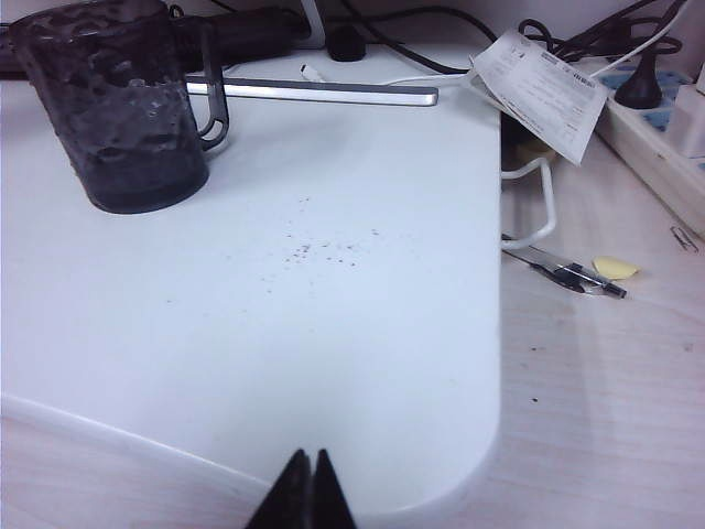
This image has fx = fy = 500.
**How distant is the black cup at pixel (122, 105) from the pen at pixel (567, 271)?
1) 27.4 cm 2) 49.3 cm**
1)

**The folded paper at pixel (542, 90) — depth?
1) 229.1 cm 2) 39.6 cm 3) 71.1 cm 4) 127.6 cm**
2)

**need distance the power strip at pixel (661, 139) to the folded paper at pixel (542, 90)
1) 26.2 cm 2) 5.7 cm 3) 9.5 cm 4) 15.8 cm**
3)

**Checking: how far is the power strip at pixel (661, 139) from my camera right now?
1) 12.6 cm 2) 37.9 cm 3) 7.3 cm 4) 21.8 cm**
2)

